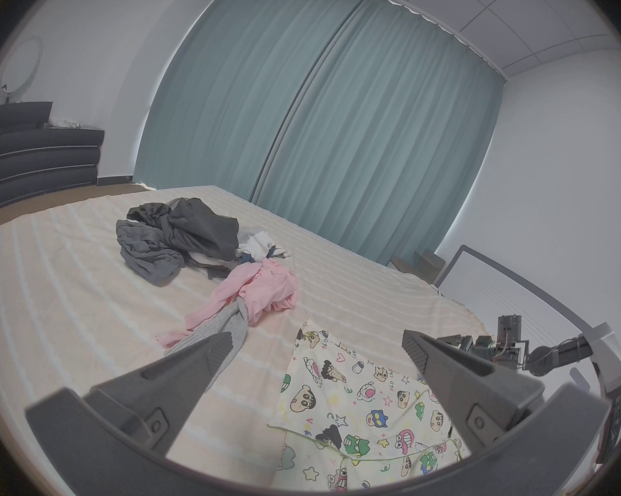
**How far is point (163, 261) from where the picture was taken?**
362 mm

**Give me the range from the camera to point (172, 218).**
417 mm

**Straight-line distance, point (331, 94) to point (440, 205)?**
1363 mm

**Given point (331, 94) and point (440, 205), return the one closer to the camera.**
Point (331, 94)

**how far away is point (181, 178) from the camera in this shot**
1520 mm

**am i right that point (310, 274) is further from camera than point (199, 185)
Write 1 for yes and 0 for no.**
0

